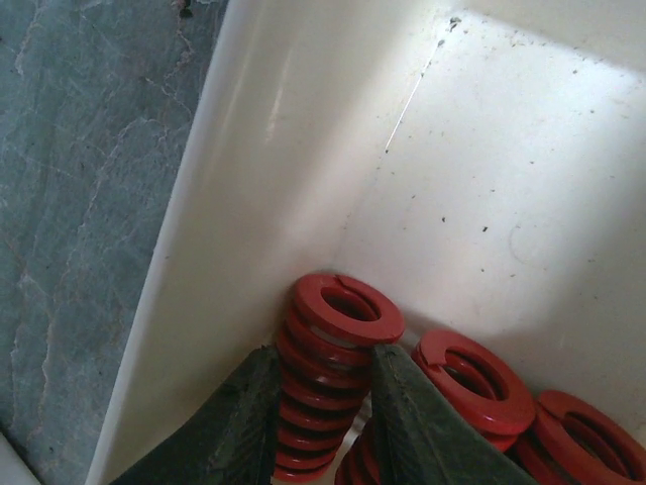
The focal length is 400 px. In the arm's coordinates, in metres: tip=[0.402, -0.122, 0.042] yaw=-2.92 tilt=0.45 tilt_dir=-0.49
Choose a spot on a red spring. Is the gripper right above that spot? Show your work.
Red spring: at (315, 376)
Spot straight below the gripper: (333, 383)
Error right in the picture ≈ -0.004 m
Error up in the picture ≈ 0.002 m
Picture right, in the arm's axes = (cos(yaw), sin(yaw)) = (cos(-2.92), sin(-2.92)) = (-0.976, -0.220)
Picture up, in the arm's axes = (-sin(yaw), cos(yaw)) = (0.220, -0.976)
Move = error right × picture right + error up × picture up = -0.004 × (-0.976, -0.220) + 0.002 × (0.220, -0.976) = (0.004, -0.001) m
Target = tip + move = (0.402, -0.122) + (0.004, -0.001) = (0.406, -0.123) m
Length of the move = √(0.004² + (-0.001)²) = 0.004 m
Lined up (within 0.02 m)? 0.004 < 0.02, so yes
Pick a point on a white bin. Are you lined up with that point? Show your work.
White bin: at (454, 164)
Spot straight below the gripper: (333, 383)
Error right in the picture ≈ 0.025 m
Error up in the picture ≈ 0.053 m
Picture right, in the arm's axes = (cos(yaw), sin(yaw)) = (cos(-2.92), sin(-2.92)) = (-0.976, -0.220)
Picture up, in the arm's axes = (-sin(yaw), cos(yaw)) = (0.220, -0.976)
Move = error right × picture right + error up × picture up = 0.025 × (-0.976, -0.220) + 0.053 × (0.220, -0.976) = (-0.013, -0.057) m
Target = tip + move = (0.402, -0.122) + (-0.013, -0.057) = (0.389, -0.179) m
Length of the move = √((-0.013)² + (-0.057)²) = 0.058 m
Lined up (within 0.02 m)? 0.058 ≥ 0.02, so no
